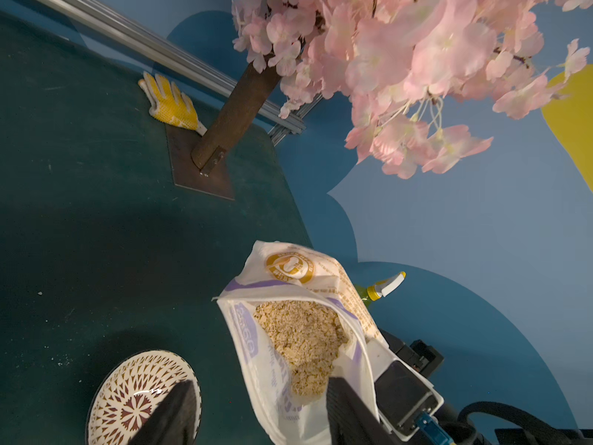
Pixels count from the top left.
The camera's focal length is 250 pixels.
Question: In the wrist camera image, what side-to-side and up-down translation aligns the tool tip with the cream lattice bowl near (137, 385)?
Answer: 14.2 cm to the left, then 17.8 cm down

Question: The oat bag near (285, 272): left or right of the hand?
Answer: right

